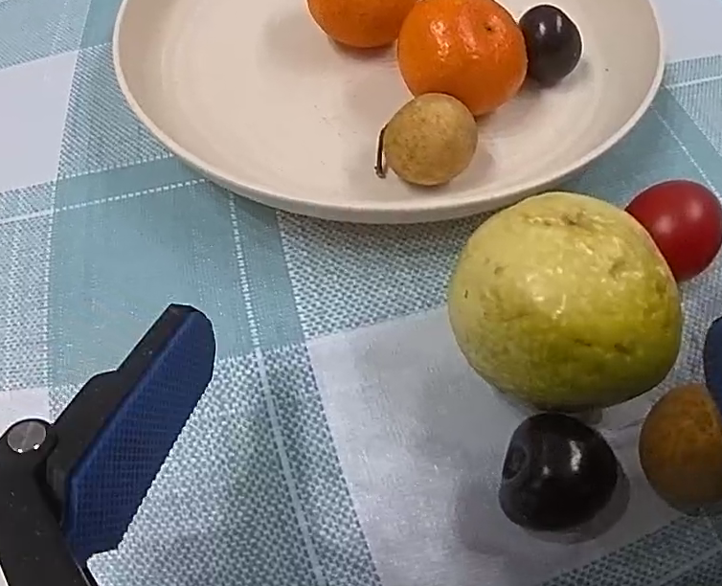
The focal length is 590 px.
The spot at pixel (x=412, y=220) sits 17.1cm from the camera.
The spot at pixel (x=404, y=261) sits 19.3cm from the camera.
The spot at pixel (x=525, y=165) sits 20.1cm from the camera.
The spot at pixel (x=386, y=373) sits 17.4cm from the camera.
The spot at pixel (x=647, y=8) sits 20.7cm from the camera.
The spot at pixel (x=604, y=184) sits 20.0cm from the camera.
Measured from the camera, the spot at pixel (x=621, y=223) is 13.2cm away.
